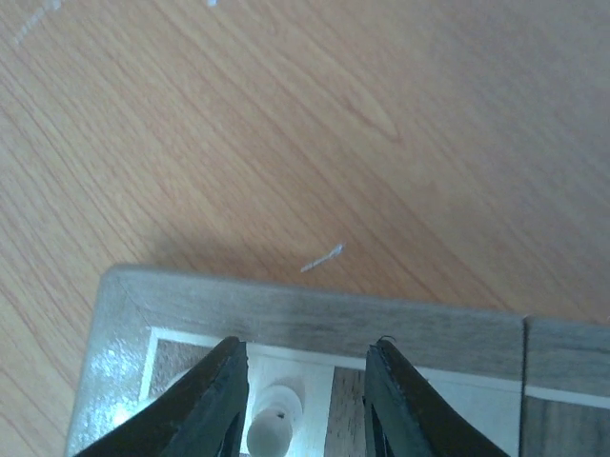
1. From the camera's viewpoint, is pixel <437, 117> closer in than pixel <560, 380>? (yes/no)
no
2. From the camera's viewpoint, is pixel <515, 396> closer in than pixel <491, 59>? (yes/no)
yes
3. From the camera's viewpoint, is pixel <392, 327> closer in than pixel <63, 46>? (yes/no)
yes
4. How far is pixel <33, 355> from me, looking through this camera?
0.150 meters
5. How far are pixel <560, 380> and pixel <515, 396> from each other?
0.015 meters
